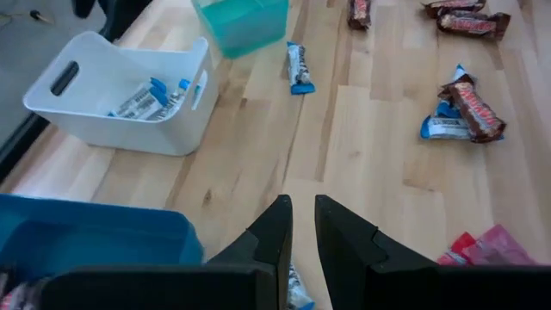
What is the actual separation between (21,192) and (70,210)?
13.0 cm

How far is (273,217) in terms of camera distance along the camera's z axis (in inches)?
3.27

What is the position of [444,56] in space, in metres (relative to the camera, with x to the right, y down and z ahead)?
(0.246, -0.149, 0.407)

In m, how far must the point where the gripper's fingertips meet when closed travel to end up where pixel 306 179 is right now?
0.218

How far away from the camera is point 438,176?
0.313 m

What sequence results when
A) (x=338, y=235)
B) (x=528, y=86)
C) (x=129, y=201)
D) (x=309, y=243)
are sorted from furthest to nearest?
1. (x=528, y=86)
2. (x=129, y=201)
3. (x=309, y=243)
4. (x=338, y=235)

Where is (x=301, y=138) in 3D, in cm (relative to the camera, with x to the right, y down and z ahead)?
(3.0, -2.5, 35.6)

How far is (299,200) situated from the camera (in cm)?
31.3

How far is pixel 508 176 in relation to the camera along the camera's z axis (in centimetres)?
30.6

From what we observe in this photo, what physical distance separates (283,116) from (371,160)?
4.99 inches

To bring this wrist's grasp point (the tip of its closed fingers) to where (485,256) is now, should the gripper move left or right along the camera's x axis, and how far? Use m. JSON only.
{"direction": "right", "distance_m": 0.186}

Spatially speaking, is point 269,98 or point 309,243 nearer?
point 309,243

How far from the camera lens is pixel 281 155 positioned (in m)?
0.345

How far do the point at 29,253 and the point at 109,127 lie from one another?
0.542ft

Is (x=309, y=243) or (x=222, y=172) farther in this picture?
(x=222, y=172)

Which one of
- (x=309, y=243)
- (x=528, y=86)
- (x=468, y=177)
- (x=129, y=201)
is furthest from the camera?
(x=528, y=86)

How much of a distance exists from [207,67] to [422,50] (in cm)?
31.8

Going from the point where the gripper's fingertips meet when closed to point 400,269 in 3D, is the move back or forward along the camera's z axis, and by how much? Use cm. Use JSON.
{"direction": "back", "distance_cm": 5.9}

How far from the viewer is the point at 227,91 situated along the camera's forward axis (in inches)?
16.07

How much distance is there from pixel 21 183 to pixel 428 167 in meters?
0.506

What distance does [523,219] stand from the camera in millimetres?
281

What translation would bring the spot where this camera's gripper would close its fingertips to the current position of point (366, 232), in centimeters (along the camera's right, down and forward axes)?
(1.3, 0.1, -3.6)

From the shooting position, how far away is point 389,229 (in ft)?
0.946

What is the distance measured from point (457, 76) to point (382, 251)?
0.391 metres

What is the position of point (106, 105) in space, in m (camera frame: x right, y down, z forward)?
(-0.252, -0.076, 0.407)

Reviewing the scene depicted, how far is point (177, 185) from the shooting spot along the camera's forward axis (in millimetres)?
336

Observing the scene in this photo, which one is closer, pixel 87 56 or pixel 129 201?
pixel 129 201
